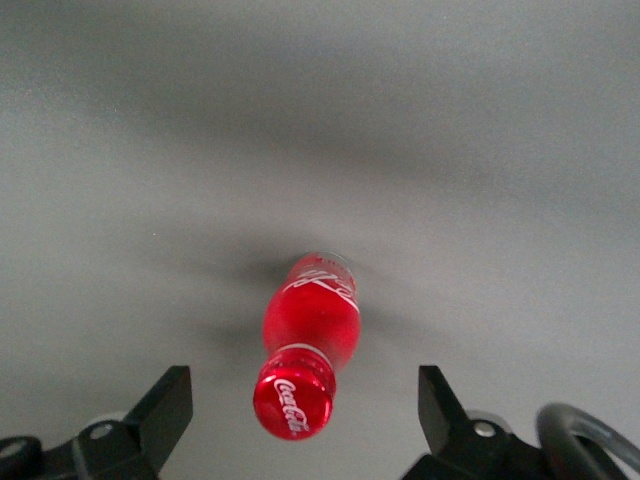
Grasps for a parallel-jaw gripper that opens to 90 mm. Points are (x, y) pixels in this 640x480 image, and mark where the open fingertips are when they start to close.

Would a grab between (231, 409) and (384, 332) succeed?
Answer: Yes

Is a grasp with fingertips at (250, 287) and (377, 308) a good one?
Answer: No

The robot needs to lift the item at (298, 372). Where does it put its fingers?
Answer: [[239, 350], [363, 374]]

